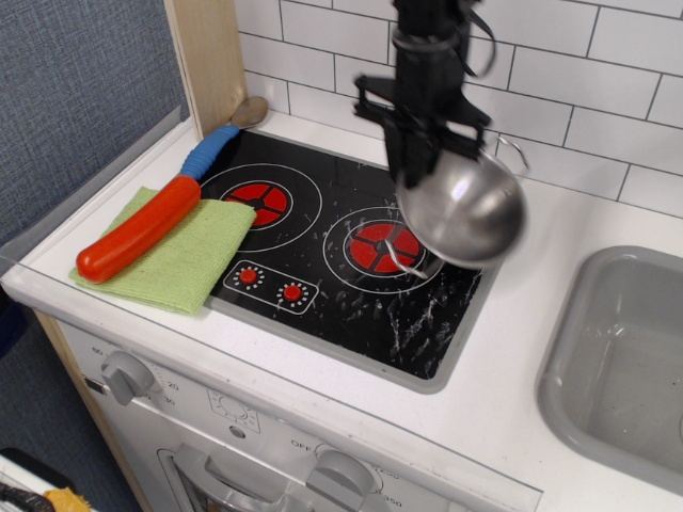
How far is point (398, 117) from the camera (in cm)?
43.7
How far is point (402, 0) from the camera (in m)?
0.378
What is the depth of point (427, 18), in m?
0.376
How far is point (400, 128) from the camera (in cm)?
43.6
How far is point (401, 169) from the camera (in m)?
0.465
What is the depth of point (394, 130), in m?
0.437
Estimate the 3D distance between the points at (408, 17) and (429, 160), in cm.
9.5
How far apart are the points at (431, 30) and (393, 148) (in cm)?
9.1
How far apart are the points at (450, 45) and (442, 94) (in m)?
0.039
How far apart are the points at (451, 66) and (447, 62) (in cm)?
0.9
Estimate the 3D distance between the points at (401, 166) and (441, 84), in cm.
7.1
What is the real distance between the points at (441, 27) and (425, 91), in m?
0.042
